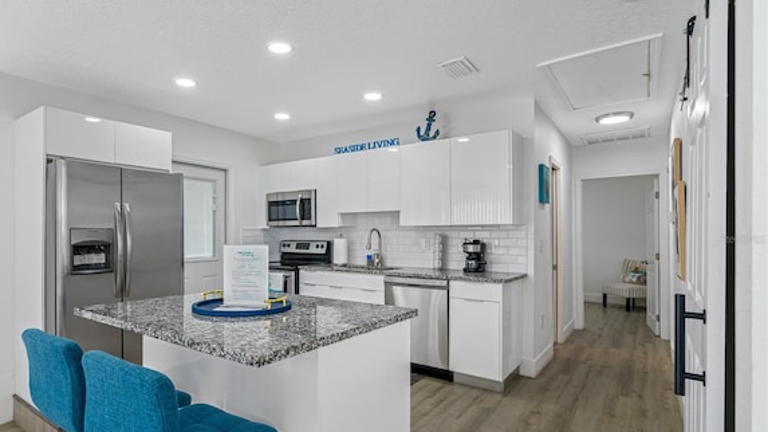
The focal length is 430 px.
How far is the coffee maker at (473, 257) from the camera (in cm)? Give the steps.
Opposite edges: (474, 238), (474, 272)
Actual size ≈ 31.4 cm
Size in pixels = 272 - 238 = 34 px
Depth = focal length · actual size / size in pixels = 430 · 31.4 / 34 = 397.1 cm
